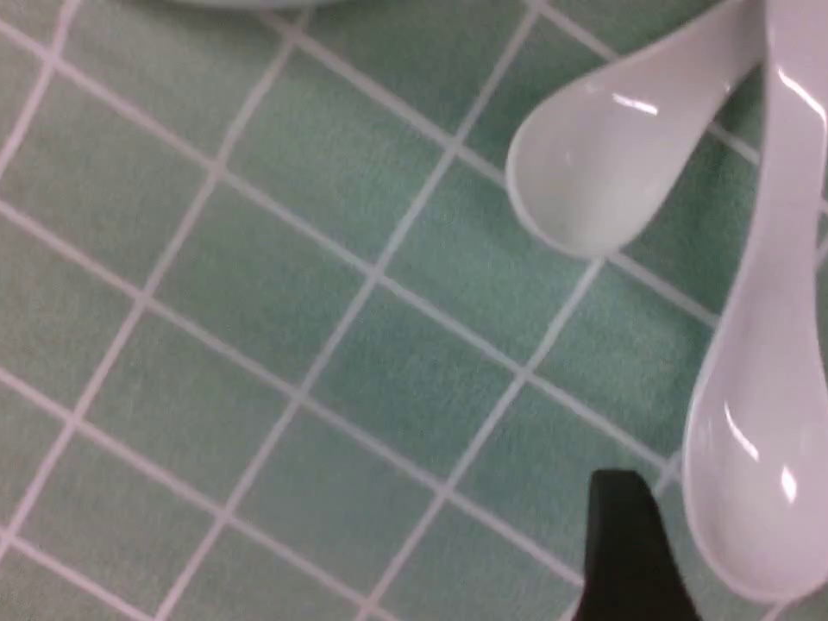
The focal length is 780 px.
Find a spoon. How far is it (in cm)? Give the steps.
Position in the image: (606, 139)
Edge pixels: (585, 76), (692, 149)
Span in pixels = √((692 - 585)² + (149 - 76)²) = 130 px
Real span ≈ 3.2 cm
Distance = focal length × real span / span in pixels = 780 × 3.2 / 130 = 19.2 cm
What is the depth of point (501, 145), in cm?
20.3
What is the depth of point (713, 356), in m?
0.20
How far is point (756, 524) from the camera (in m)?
0.19
